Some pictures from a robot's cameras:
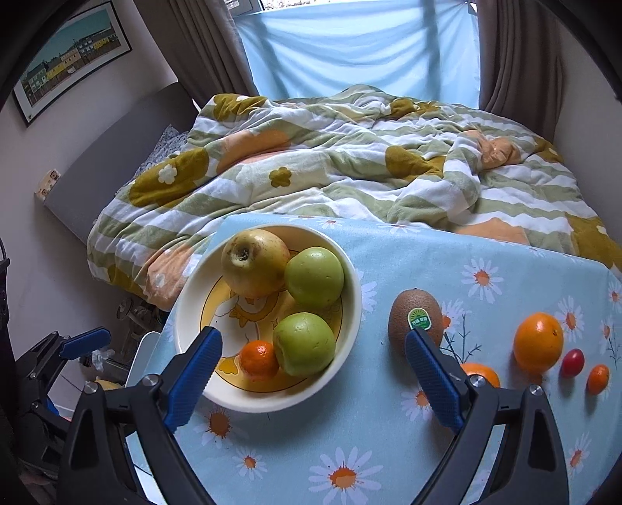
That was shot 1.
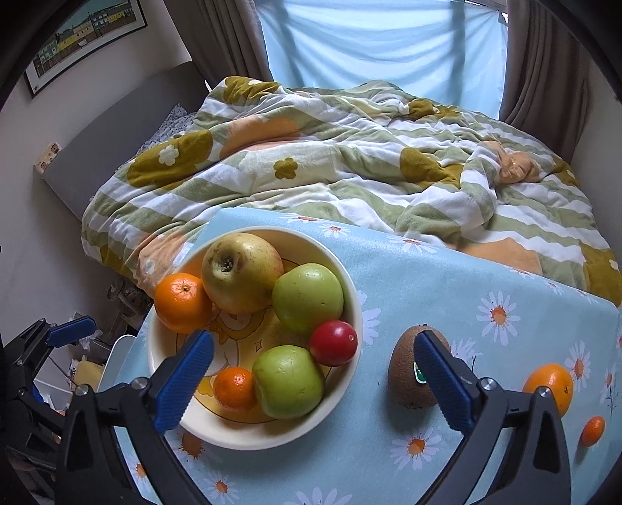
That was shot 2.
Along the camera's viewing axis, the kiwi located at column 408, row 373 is 0.14 meters out.
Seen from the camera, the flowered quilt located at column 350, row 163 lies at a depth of 0.57 meters.
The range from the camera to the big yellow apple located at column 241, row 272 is 0.17 meters.
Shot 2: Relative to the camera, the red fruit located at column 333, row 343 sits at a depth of 0.14 meters.
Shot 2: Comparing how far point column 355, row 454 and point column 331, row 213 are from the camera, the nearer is point column 355, row 454.
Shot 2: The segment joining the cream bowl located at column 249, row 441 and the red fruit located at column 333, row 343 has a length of 0.10 meters.
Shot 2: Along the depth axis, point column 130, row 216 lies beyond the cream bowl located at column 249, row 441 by 0.47 meters.
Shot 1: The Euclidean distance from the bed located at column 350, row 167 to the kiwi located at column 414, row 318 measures 0.53 meters.
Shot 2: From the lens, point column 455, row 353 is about 0.17 meters away.
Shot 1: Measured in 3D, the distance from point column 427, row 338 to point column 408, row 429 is 0.13 meters.
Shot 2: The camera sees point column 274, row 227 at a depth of 0.22 meters.
